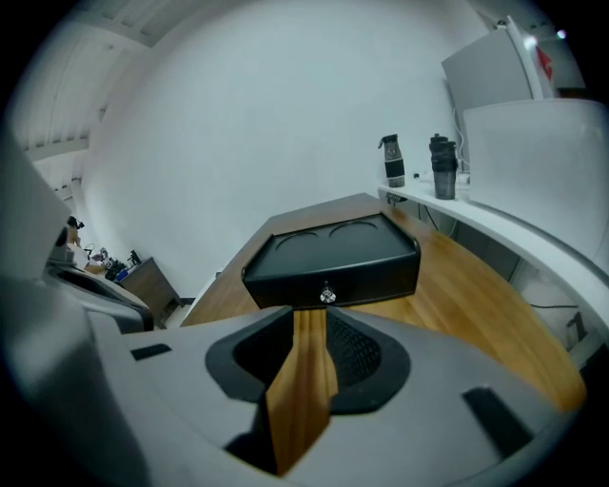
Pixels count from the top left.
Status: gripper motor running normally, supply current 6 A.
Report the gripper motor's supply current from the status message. The supply current is 6 A.
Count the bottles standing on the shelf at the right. There are two bottles on the shelf.
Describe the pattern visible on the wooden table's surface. wood grain
Taking 400mm as the threshold, is the point at 278,258 beyond it from the camera? Reply YES or NO. NO.
The point at 402,165 — depth (millimeters)? A rough figure will do. 539mm.
Find the depth of the point at 326,129. Use millimeters. A rough figure will do. 636mm.
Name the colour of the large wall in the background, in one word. White
Tell me how far into the scene the knob @ 326,294 sits, measured from the camera. Use millimeters. A rough figure will do. 172mm.
